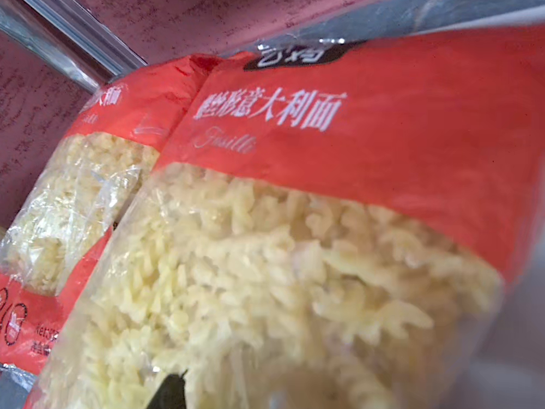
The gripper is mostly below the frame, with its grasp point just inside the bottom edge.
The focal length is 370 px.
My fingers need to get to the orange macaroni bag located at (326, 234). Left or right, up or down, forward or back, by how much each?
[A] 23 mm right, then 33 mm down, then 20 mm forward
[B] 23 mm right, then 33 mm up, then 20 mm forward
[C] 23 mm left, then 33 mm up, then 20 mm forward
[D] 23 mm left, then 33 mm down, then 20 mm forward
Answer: B
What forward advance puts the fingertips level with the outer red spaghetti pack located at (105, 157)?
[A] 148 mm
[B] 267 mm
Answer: A
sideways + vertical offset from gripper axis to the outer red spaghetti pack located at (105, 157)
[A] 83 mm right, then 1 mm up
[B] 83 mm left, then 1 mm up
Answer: B
